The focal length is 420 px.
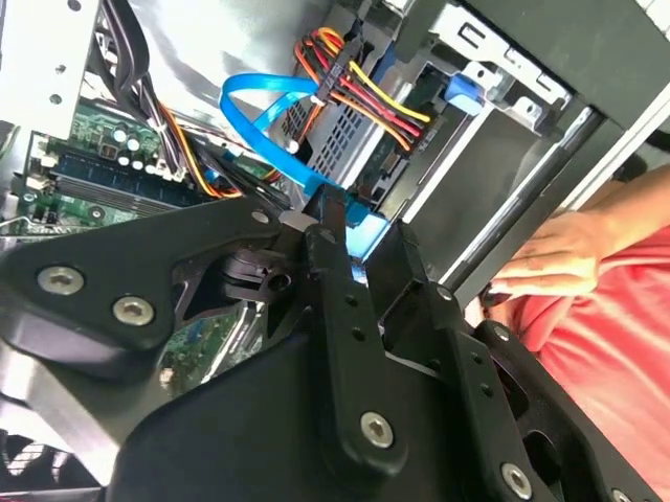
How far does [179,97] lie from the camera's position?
299 millimetres

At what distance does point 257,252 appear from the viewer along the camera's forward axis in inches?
4.11

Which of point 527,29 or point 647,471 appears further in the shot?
point 647,471

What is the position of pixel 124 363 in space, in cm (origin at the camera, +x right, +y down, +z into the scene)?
(-3.2, 1.8, 6.3)

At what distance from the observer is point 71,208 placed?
0.31m

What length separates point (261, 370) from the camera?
0.07 m

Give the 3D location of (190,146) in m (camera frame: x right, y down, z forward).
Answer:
(-0.088, -0.063, 0.255)

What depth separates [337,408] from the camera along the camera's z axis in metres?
0.06

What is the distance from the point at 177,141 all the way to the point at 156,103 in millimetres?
26

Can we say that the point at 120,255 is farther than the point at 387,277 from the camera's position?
No

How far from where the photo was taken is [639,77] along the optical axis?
18.2 cm

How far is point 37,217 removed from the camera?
302 mm

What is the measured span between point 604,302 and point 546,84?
57.3 cm

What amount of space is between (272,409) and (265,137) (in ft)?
0.38

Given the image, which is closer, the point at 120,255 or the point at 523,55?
the point at 120,255

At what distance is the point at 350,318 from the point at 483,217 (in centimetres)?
17.2

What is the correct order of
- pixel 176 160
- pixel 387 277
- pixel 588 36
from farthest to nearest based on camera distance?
pixel 176 160 → pixel 588 36 → pixel 387 277

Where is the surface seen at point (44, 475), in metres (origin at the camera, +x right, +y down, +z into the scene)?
(-0.211, 0.165, 0.300)

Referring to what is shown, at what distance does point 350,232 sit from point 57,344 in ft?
0.53

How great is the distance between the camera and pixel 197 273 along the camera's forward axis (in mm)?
89

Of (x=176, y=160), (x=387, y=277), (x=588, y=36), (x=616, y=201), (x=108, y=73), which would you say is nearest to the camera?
(x=387, y=277)

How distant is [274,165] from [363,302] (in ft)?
0.28

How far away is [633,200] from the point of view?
51.2 centimetres
